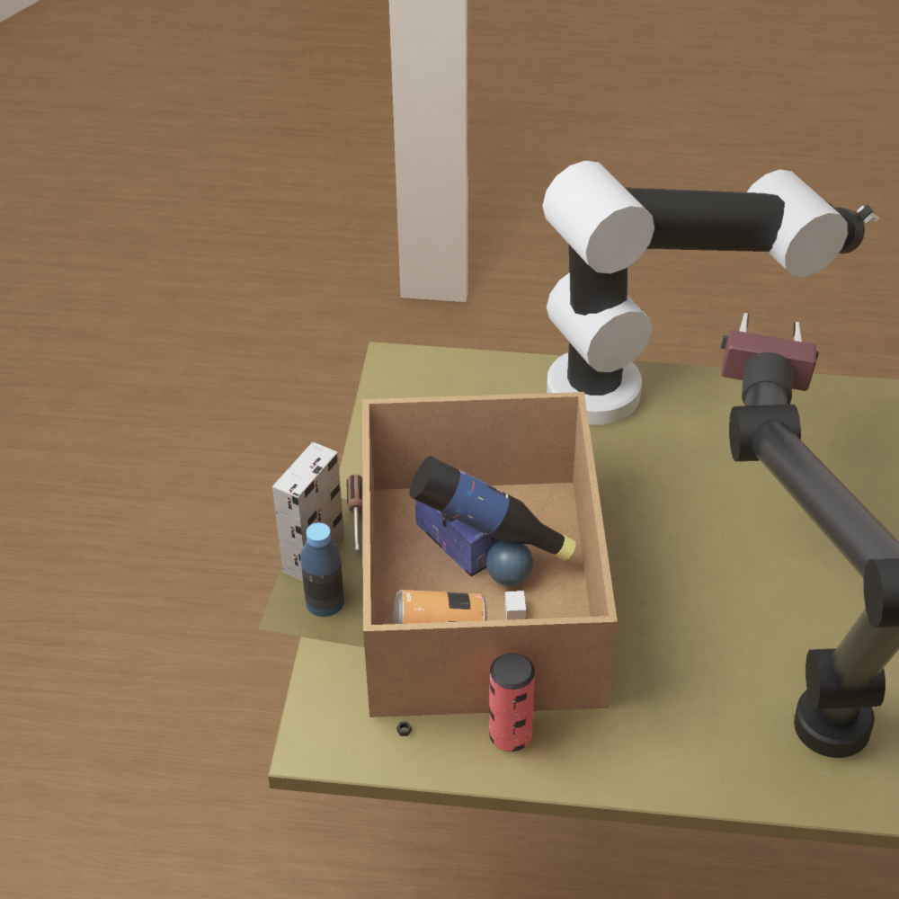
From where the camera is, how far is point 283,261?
391.9cm

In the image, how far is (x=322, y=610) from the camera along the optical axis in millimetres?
2183

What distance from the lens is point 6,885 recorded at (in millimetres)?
2750

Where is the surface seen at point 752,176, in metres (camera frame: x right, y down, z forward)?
(0.753, -0.679, 4.140)

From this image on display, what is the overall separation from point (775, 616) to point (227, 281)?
2021mm

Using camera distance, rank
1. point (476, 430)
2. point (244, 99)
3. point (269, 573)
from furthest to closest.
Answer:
point (244, 99) → point (269, 573) → point (476, 430)

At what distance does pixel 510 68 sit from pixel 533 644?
2816 millimetres

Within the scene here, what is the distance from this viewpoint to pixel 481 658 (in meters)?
2.003

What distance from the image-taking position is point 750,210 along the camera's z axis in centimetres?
229.4

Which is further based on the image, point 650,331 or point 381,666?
point 650,331

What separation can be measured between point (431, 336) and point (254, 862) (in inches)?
53.73

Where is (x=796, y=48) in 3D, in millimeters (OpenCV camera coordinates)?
(951, -1102, 4563)

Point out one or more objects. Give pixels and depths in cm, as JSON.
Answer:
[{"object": "bottle", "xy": [484, 508], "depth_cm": 213.6}, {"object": "ball", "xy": [510, 563], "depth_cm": 218.0}]

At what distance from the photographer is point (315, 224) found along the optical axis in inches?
158.22

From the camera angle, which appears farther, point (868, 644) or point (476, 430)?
point (476, 430)

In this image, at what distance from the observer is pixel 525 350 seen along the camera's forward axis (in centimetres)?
368.6

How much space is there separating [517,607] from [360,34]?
2837mm

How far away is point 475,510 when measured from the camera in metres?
2.134
